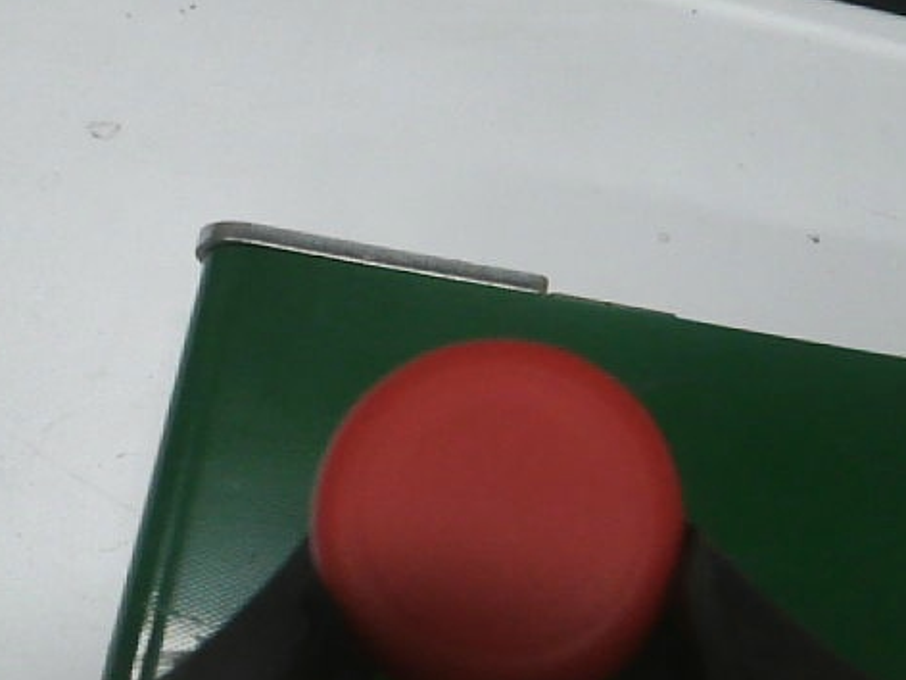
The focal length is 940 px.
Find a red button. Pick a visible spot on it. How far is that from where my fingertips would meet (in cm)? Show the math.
Where the fingertips would meet: at (495, 624), depth ≈ 11.6 cm
Red button: at (500, 510), depth ≈ 9.8 cm
Forward = object depth - fingertip depth = 9.8 - 11.6 = -1.8 cm
Right of the fingertips ≈ 0.1 cm
Down from the fingertips ≈ -1.7 cm
Straight-line distance = √(forward² + right² + down²) = √((-1.8)² + 0.1² + (-1.7)²) = 2.5 cm
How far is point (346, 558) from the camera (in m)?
0.095
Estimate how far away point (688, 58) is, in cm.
34.9
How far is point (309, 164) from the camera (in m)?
0.305
